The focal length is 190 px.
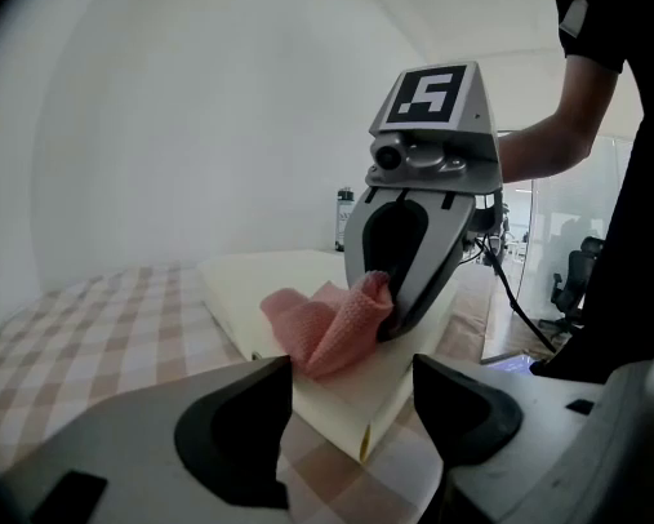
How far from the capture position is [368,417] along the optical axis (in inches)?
2.97

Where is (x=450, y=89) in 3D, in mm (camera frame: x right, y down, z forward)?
(86, -128, 96)

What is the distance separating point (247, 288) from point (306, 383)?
14.6 cm

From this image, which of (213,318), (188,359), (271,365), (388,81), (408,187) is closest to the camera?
(271,365)

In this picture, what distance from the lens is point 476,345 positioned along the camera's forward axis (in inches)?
7.79

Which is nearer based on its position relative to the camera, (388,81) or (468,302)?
(468,302)

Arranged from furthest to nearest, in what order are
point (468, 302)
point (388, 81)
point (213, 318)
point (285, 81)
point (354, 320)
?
point (388, 81), point (285, 81), point (468, 302), point (213, 318), point (354, 320)

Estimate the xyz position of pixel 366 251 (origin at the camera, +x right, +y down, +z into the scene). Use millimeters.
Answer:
(29, -8, 139)

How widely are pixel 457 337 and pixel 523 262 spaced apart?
2851 millimetres

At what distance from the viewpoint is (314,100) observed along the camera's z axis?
0.62 meters

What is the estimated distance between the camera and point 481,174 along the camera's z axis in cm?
10.4

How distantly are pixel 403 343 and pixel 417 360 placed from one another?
1.77 inches

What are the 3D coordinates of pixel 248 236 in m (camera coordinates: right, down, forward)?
(-0.257, -0.081, 0.621)

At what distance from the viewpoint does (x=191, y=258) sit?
52.6 centimetres

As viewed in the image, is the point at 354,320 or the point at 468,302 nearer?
the point at 354,320

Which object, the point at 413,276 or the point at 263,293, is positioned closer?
the point at 413,276

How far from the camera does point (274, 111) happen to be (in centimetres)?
55.2

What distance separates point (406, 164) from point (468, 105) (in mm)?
64

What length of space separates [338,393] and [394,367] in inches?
1.48

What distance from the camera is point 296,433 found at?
11.3cm

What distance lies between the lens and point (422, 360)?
76 millimetres

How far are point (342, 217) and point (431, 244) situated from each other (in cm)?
68.6

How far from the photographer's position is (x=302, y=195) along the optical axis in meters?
0.70
